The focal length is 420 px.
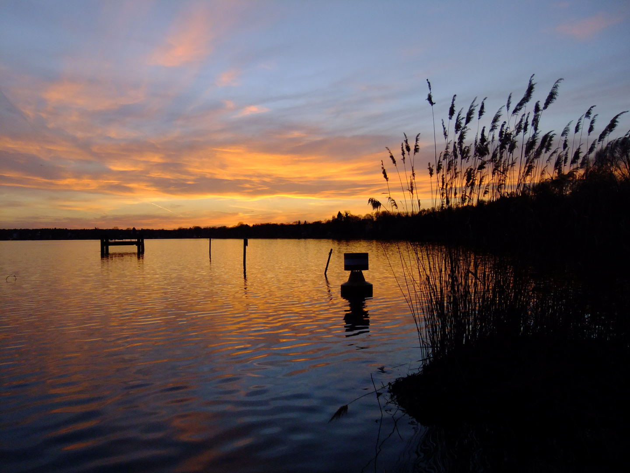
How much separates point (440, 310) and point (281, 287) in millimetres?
13672

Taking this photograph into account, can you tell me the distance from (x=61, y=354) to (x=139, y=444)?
4645 mm

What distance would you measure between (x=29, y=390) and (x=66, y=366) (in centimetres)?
118

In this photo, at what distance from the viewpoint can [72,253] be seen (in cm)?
5641

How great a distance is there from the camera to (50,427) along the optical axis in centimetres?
456

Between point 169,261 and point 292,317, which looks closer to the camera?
point 292,317

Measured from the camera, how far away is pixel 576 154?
625 centimetres

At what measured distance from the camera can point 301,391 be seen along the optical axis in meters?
5.57

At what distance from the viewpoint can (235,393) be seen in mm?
5582

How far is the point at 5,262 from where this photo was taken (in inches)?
1416

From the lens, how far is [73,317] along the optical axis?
456 inches

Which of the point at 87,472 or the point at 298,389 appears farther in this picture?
the point at 298,389

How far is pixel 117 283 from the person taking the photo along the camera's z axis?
20469 mm

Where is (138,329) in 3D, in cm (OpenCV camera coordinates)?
(-424, 222, 998)

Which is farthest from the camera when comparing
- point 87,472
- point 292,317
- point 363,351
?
point 292,317

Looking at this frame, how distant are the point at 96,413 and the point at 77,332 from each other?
560 centimetres

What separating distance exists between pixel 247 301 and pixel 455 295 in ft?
34.4

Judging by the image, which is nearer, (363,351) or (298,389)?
(298,389)

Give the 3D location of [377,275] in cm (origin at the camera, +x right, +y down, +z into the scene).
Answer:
(343, 216, 2292)

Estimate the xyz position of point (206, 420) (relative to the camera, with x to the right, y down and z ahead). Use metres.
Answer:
(-1.23, 2.08, 4.72)

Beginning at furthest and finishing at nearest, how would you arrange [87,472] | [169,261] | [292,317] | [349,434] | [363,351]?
[169,261] > [292,317] > [363,351] > [349,434] > [87,472]

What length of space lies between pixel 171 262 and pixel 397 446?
1437 inches

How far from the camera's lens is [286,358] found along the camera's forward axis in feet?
24.2
